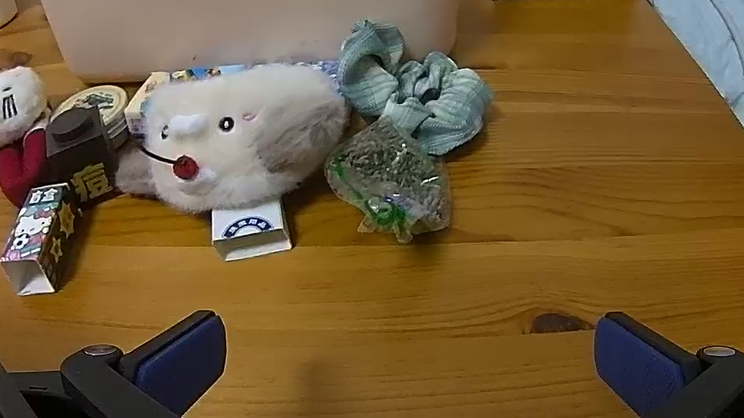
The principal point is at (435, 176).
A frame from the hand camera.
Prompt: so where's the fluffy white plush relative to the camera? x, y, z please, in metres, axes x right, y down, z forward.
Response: -0.072, -0.019, 0.233

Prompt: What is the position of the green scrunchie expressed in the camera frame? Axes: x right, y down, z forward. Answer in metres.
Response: -0.001, -0.054, 0.313

